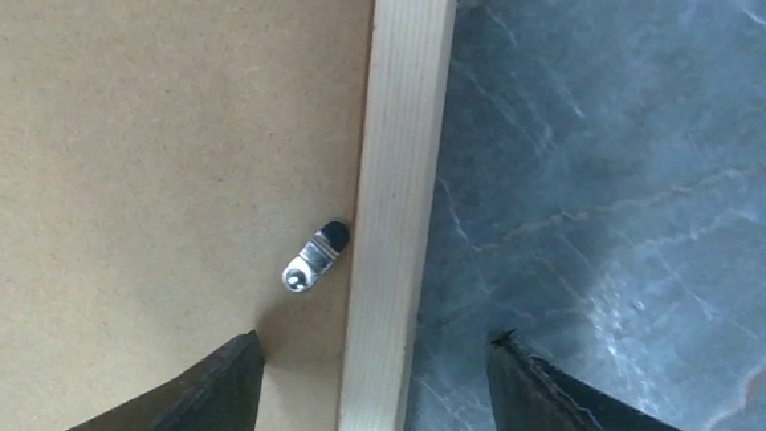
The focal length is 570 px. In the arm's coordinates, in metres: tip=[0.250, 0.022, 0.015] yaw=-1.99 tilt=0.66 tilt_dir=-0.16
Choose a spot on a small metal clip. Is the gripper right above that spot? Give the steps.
Small metal clip: at (329, 242)
Where the gripper would land: (372, 344)
Error right in the picture ≈ -0.012 m
Error up in the picture ≈ 0.026 m
Picture right, in the arm's axes = (cos(yaw), sin(yaw)) = (cos(-1.99), sin(-1.99)) = (-0.407, -0.913)
Picture up, in the arm's axes = (-sin(yaw), cos(yaw)) = (0.913, -0.407)
Move = error right × picture right + error up × picture up = -0.012 × (-0.407, -0.913) + 0.026 × (0.913, -0.407) = (0.029, 0.000) m
Goal = tip + move = (0.250, 0.022) + (0.029, 0.000) = (0.279, 0.022) m
Length of the move = √(0.029² + 0.000²) = 0.029 m
Lined up (within 0.02 m)? 0.029 ≥ 0.02, so no
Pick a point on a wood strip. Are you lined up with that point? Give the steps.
Wood strip: at (415, 0)
Where the gripper would land: (372, 344)
Error right in the picture ≈ 0.009 m
Error up in the picture ≈ 0.083 m
Picture right, in the arm's axes = (cos(yaw), sin(yaw)) = (cos(-1.99), sin(-1.99)) = (-0.407, -0.913)
Picture up, in the arm's axes = (-sin(yaw), cos(yaw)) = (0.913, -0.407)
Move = error right × picture right + error up × picture up = 0.009 × (-0.407, -0.913) + 0.083 × (0.913, -0.407) = (0.072, -0.042) m
Goal = tip + move = (0.250, 0.022) + (0.072, -0.042) = (0.322, -0.020) m
Length of the move = √(0.072² + (-0.042)²) = 0.083 m
Lined up (within 0.02 m)? 0.083 ≥ 0.02, so no
